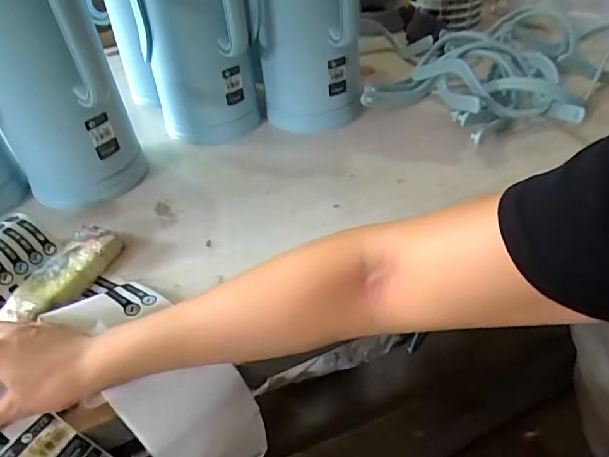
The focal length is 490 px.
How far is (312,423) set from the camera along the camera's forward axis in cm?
105.4

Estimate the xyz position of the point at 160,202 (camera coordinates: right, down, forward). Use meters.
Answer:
(-0.192, -0.035, 0.660)

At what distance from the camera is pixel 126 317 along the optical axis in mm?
480

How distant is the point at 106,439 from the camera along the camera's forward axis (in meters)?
0.44

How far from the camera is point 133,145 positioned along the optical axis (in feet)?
2.19

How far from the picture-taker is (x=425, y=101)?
0.83 metres

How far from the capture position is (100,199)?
0.67 meters

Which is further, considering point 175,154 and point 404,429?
point 404,429

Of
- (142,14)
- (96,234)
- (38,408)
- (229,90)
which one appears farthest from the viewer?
(229,90)

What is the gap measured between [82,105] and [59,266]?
0.20 meters

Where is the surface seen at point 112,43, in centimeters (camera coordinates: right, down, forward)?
(-38.3, -36.9, 98.9)

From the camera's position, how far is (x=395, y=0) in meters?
1.13

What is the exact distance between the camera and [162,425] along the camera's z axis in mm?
435

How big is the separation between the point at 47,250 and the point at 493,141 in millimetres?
602

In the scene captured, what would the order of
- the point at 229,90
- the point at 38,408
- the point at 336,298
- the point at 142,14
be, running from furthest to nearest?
the point at 229,90, the point at 142,14, the point at 38,408, the point at 336,298

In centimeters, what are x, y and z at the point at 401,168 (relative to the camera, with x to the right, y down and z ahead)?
(13.6, -8.3, 68.7)

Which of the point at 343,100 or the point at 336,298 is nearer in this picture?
the point at 336,298

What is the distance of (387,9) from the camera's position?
110.7 centimetres

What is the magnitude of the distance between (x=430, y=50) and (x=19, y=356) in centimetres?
78.7

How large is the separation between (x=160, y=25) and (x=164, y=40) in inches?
0.89

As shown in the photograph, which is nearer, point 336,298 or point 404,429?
point 336,298

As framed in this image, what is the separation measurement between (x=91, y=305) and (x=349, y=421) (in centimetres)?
73.1

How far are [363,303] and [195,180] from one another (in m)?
0.42
